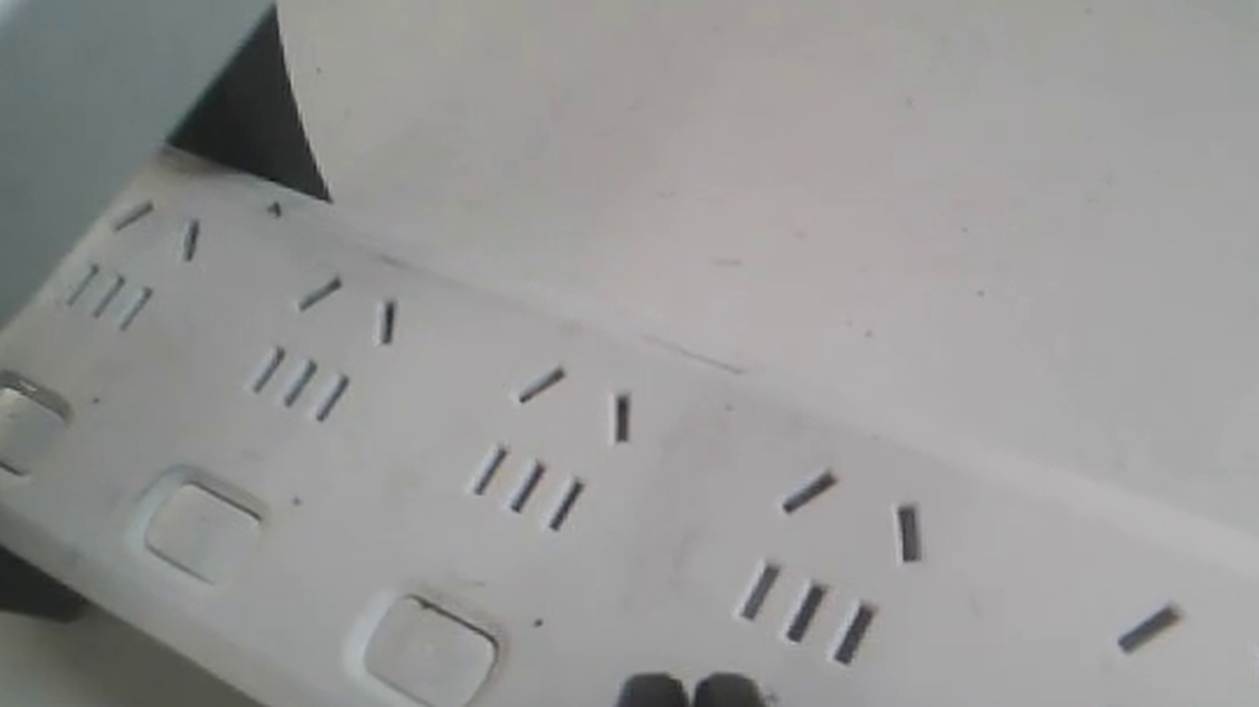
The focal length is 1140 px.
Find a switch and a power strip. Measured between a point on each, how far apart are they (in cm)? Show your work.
Switch: pixel (424, 654), depth: about 13.0 cm
Power strip: pixel (420, 505), depth: about 13.8 cm
Offset in the image plane: about 1.7 cm
Depth offset = 13.8 - 13.0 = 0.8 cm
Total distance = sqrt(offset in the image plane^2 + depth offset^2) = sqrt(1.7^2 + 0.8^2) = 1.9 cm
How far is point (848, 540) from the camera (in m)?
0.127
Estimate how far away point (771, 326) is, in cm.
18.7
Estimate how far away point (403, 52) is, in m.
0.232
